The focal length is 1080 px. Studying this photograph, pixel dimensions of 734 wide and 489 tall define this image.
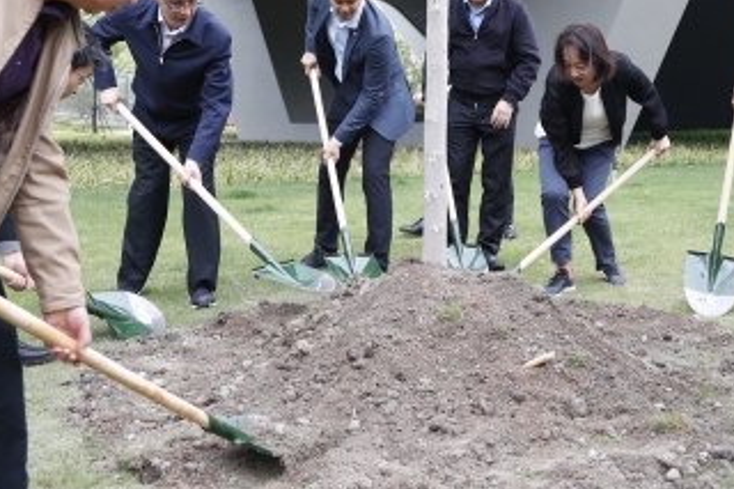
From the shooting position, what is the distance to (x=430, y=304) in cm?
412

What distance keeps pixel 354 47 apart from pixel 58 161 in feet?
12.3

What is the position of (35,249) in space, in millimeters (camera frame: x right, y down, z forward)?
(-779, 7, 2652)

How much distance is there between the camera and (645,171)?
14.9 m

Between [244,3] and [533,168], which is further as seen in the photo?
[244,3]

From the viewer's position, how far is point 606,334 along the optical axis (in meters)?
4.49

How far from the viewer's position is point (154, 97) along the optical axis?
18.9ft

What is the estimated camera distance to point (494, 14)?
22.0 feet

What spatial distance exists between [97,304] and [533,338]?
2.12 metres

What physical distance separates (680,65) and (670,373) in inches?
820

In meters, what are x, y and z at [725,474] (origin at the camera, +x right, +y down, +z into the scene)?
(1.03, 0.66, 3.07)

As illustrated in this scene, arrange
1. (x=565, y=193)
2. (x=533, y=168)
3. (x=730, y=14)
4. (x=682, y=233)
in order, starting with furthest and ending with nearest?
1. (x=730, y=14)
2. (x=533, y=168)
3. (x=682, y=233)
4. (x=565, y=193)

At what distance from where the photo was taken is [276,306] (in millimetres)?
5434

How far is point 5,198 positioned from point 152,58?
3.25m

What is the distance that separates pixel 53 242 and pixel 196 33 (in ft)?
10.1

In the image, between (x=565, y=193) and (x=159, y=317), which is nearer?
(x=159, y=317)

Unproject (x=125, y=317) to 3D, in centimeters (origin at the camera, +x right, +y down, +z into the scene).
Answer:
(-108, 32, 501)

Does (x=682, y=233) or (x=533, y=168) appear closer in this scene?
(x=682, y=233)

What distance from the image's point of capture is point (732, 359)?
432cm

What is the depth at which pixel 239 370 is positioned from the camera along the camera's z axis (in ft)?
13.8

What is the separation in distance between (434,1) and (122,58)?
7353 centimetres

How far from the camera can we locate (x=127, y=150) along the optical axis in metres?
19.6

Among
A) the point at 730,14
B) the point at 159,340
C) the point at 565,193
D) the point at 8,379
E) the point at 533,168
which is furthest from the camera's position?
the point at 730,14
